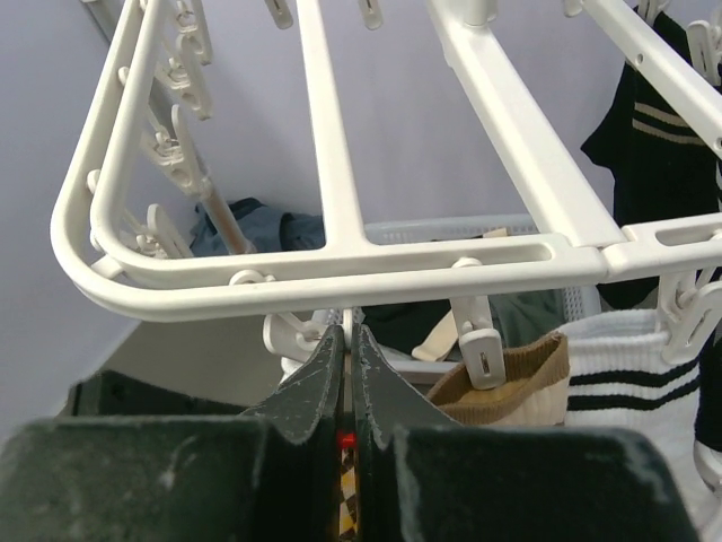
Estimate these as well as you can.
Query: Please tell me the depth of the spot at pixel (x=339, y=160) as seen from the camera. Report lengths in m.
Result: Roughly 0.177 m.
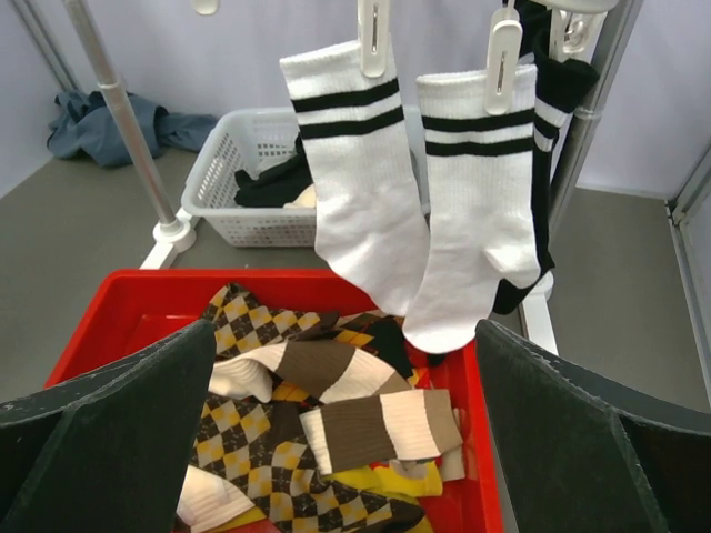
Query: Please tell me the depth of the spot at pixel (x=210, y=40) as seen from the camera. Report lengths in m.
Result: Roughly 0.764 m.
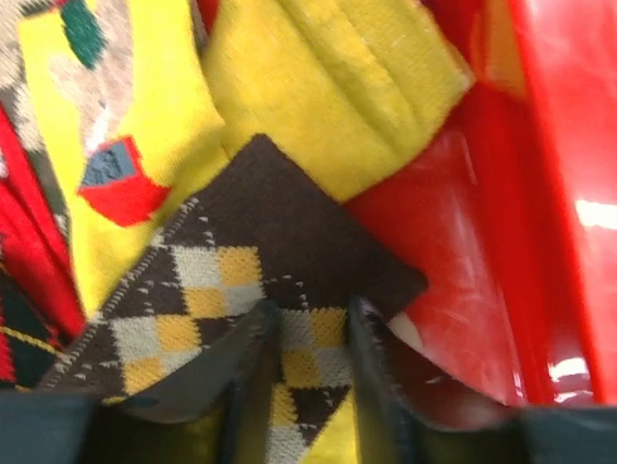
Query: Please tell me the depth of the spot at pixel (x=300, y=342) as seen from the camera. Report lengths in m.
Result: Roughly 0.138 m.
